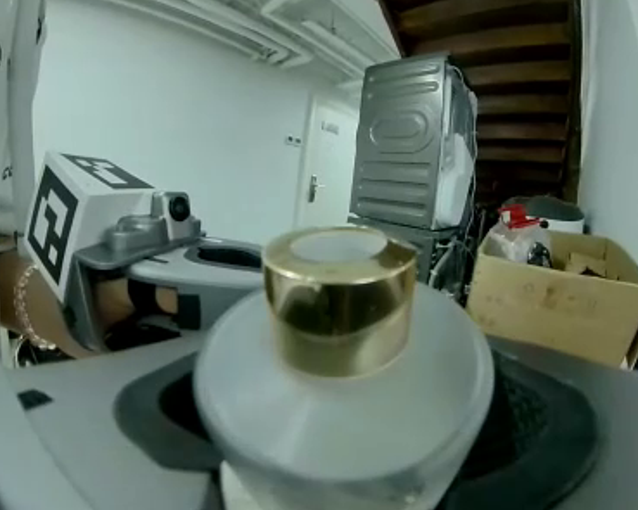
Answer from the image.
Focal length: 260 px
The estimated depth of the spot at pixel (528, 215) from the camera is 1.23 metres.
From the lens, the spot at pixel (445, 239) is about 1.15 metres away.
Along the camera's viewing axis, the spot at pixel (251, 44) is 1.91 metres out.
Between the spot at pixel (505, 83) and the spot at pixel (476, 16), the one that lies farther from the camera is the spot at pixel (505, 83).
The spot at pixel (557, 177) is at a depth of 1.72 metres.
